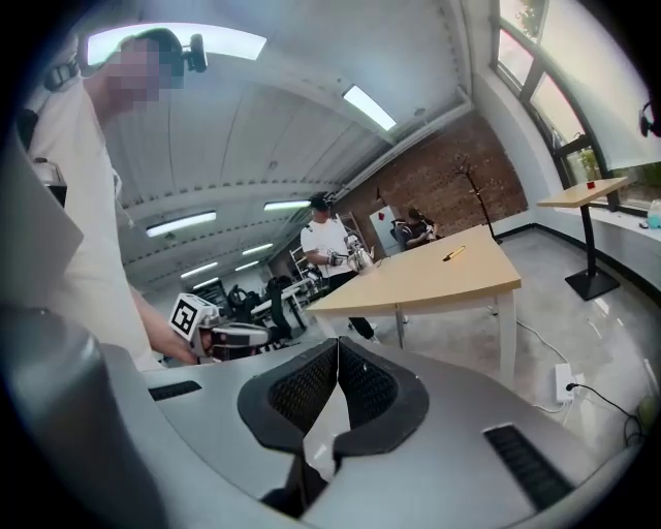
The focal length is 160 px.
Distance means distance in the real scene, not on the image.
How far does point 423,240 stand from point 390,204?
164.4 centimetres

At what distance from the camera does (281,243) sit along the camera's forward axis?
16.804 ft

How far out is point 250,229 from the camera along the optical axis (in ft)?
13.384

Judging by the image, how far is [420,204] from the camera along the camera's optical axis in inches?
117.43

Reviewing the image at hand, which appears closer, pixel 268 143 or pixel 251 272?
pixel 268 143

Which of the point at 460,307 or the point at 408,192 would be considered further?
the point at 408,192

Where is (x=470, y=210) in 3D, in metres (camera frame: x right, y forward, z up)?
(2.573, 2.369, 1.021)

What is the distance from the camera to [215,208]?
7.799 feet

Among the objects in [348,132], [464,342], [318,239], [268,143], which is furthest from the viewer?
[348,132]

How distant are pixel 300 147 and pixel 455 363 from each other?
315.6 centimetres

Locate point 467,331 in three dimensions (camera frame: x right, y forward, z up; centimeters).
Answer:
(101.3, 94.2, -52.6)

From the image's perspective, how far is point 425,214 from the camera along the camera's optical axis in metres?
2.990

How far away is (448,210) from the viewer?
2.652 metres

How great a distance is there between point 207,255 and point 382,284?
17.605ft

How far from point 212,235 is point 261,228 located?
1.473m

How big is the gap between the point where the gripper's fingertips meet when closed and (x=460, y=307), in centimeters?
44.0

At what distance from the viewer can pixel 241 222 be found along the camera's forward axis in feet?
11.665

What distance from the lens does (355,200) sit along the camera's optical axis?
393.8cm

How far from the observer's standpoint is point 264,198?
117.81 inches

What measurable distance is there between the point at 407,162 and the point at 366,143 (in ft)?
3.255

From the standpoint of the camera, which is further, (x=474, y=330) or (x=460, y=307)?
(x=474, y=330)

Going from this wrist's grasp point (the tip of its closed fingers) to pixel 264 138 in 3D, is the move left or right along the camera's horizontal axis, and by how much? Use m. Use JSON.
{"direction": "left", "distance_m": 0.959}

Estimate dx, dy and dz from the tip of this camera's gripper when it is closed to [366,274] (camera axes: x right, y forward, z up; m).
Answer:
(0.229, 1.044, -0.029)

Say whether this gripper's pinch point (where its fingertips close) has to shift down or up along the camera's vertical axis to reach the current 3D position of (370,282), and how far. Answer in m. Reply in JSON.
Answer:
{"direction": "down", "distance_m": 0.056}

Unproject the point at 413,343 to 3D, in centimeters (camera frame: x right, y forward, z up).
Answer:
(65.4, 116.2, -68.1)

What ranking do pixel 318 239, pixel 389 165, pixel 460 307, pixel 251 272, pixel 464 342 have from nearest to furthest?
1. pixel 460 307
2. pixel 464 342
3. pixel 318 239
4. pixel 389 165
5. pixel 251 272

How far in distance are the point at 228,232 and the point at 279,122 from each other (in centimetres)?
311.8
